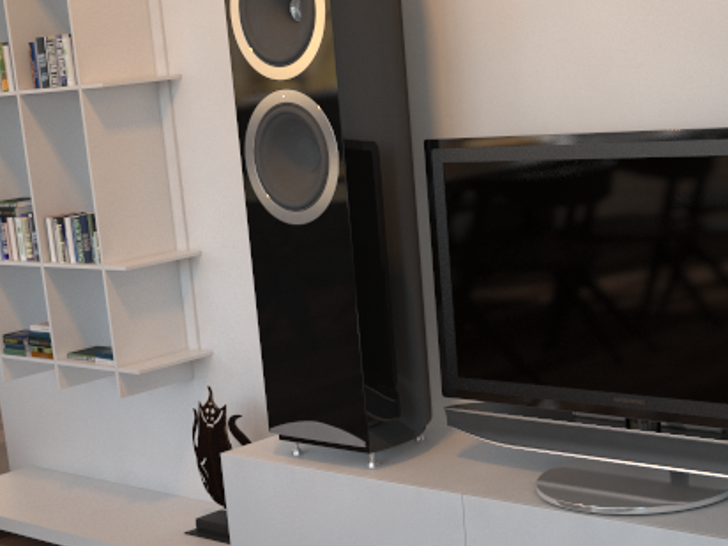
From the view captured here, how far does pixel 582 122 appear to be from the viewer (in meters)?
2.88

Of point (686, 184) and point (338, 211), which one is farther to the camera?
point (338, 211)

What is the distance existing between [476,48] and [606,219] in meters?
0.53

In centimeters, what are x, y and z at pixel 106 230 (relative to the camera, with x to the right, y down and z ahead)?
(-58, -9, 355)

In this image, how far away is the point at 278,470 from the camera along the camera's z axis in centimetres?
306

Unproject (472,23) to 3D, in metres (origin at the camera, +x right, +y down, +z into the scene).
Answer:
(0.20, -0.46, 3.01)

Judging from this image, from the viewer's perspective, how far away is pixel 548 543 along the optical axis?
2617mm

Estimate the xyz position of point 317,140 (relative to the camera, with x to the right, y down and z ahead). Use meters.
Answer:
(-0.09, -0.24, 2.89)

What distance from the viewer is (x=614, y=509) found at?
2.54 meters

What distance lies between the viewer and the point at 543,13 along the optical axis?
290 centimetres

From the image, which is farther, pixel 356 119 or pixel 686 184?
pixel 356 119

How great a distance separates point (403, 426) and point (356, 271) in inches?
12.7

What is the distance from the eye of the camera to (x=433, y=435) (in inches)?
125

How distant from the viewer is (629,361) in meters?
2.65

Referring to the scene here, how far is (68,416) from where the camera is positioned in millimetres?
4146

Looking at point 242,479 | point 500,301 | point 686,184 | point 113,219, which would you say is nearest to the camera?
point 686,184

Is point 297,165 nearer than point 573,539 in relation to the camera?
No

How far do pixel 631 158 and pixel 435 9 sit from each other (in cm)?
64

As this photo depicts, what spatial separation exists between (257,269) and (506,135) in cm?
53

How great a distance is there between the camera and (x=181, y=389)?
12.4 feet

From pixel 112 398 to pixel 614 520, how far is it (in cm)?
182

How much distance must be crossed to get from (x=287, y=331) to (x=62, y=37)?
981 millimetres

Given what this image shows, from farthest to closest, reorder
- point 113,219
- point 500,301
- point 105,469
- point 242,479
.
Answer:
point 105,469
point 113,219
point 242,479
point 500,301
